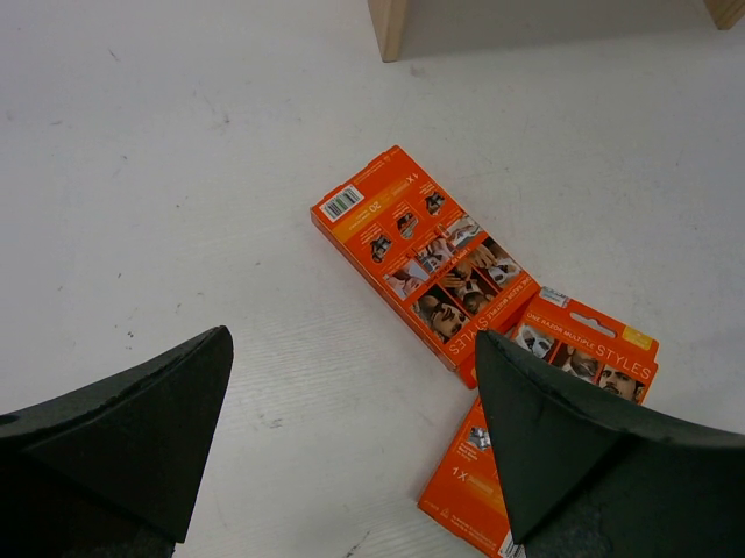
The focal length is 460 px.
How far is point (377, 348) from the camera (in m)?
0.369
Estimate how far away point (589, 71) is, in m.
0.473
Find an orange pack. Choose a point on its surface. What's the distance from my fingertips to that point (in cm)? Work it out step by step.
Where the fingertips would meet: pixel (354, 336), depth ≈ 14.9 cm
Orange pack: pixel (435, 266), depth ≈ 36.7 cm
Ahead = object depth − fingertip depth = 36.7 − 14.9 = 21.8 cm
Right of the fingertips ≈ 5.8 cm
Down from the fingertips ≈ -3.1 cm
Distance = √(ahead² + right² + down²) = √(21.8² + 5.8² + (-3.1)²) = 22.8 cm
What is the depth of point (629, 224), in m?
0.422
